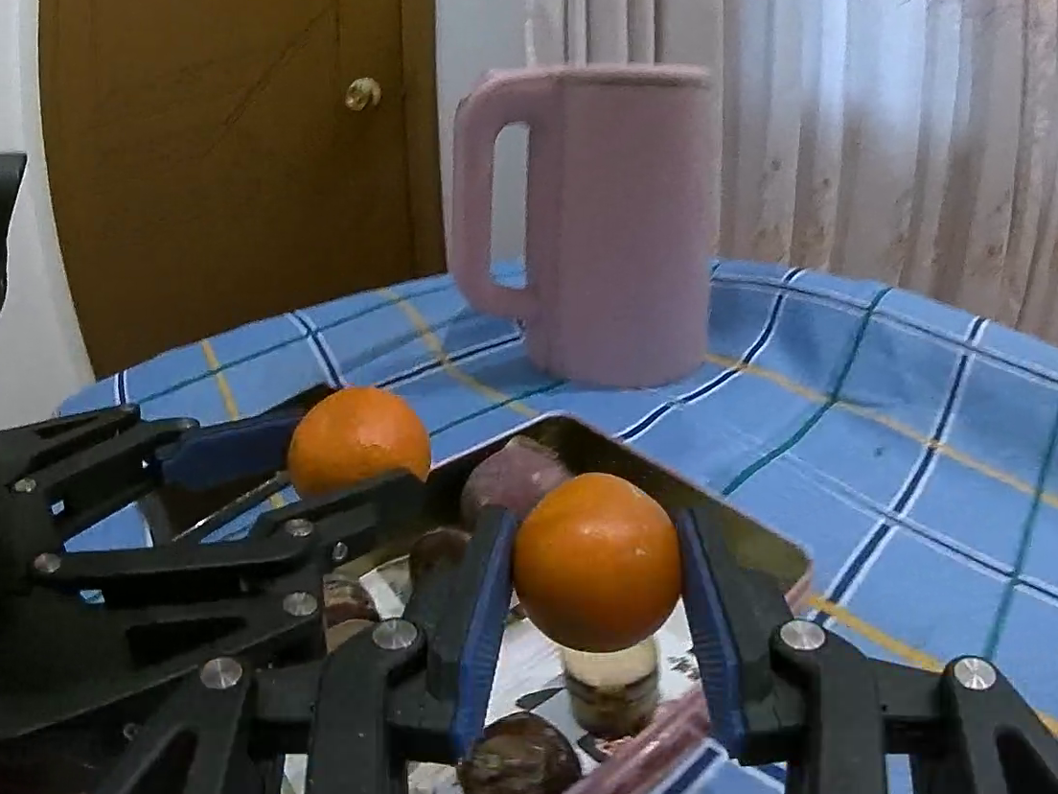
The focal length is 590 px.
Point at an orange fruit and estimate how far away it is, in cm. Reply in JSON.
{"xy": [597, 550], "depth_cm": 10.2}
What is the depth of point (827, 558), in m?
0.25
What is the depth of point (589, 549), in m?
0.10
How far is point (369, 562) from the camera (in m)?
0.24
